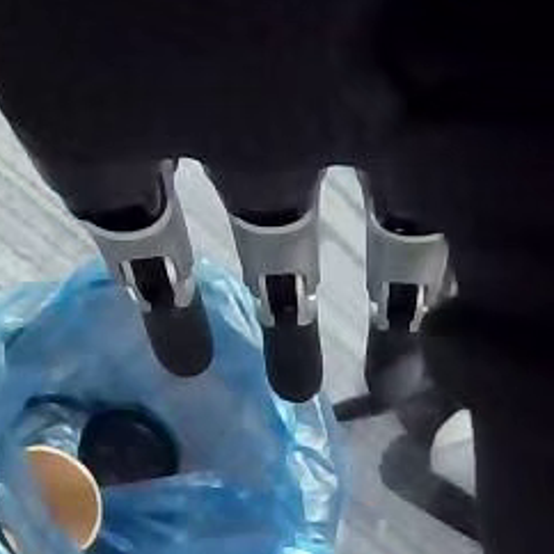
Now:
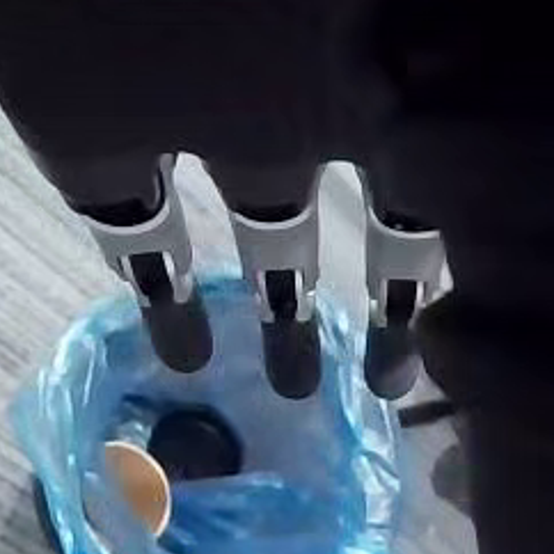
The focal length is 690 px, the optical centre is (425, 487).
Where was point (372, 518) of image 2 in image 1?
[310, 516]
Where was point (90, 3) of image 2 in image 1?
on the gripper
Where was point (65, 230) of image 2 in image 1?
out of view
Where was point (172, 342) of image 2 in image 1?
on the gripper
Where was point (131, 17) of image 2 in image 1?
on the gripper
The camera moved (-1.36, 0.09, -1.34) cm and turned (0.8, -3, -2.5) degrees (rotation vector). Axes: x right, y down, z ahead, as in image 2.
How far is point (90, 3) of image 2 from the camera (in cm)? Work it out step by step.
Same point in image 1: it moves with the camera, so can't triangulate
Depth by eye ≈ 6.8 cm
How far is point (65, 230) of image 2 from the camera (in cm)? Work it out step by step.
Same point in image 1: out of view, so can't triangulate
Depth by eye ≈ 58.9 cm
